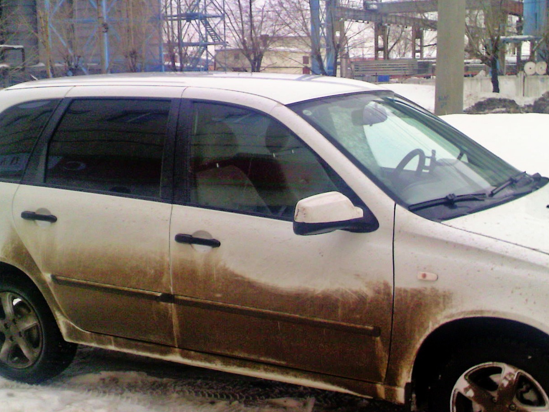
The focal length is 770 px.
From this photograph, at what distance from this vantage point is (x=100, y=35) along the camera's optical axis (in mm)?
20258

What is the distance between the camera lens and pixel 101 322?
421cm

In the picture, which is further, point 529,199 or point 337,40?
point 337,40

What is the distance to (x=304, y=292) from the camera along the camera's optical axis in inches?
139

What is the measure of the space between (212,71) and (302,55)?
13.8 meters

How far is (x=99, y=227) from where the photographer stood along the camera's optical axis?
162 inches

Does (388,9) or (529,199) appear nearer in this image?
(529,199)

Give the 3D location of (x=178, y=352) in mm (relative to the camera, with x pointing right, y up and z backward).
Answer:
(-488, -754, -3988)

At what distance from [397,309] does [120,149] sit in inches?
70.2

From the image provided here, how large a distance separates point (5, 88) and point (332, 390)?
8.85 feet

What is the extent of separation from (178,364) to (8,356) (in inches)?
39.8

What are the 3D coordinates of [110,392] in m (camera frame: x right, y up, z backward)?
(-0.94, -1.07, -4.48)

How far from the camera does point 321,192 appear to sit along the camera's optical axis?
360 cm

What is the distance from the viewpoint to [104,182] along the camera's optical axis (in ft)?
13.8

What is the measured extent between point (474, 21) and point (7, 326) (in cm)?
2028

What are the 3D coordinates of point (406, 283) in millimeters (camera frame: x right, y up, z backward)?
(568, -333, -3289)

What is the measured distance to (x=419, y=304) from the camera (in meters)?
3.26

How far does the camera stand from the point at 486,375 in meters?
3.19

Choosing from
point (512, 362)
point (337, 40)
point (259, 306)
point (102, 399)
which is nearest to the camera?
point (512, 362)

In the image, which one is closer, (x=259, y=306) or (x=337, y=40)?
(x=259, y=306)

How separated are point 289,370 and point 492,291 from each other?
108 centimetres

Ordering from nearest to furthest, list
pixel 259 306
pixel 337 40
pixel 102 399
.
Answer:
pixel 259 306 → pixel 102 399 → pixel 337 40

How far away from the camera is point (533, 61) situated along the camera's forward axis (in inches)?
858
